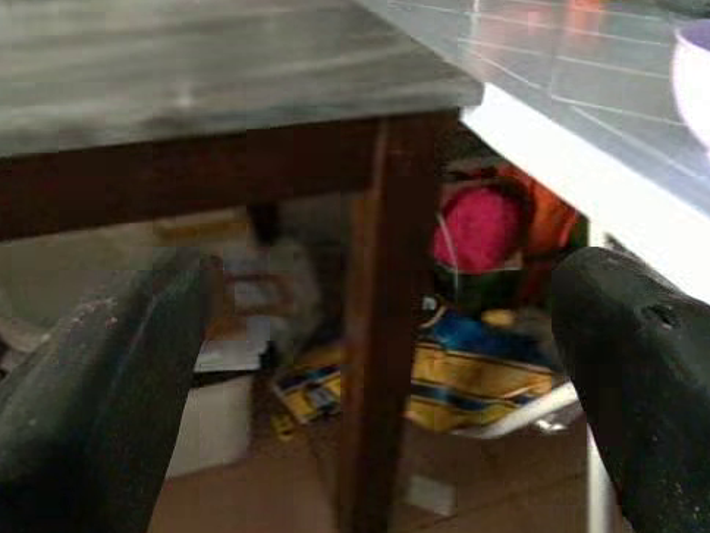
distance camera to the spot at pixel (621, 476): 8.0 cm.
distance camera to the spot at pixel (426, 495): 93.0 cm.
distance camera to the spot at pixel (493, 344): 85.2 cm.
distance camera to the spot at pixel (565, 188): 36.7 cm.
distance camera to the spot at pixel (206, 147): 38.7 cm.
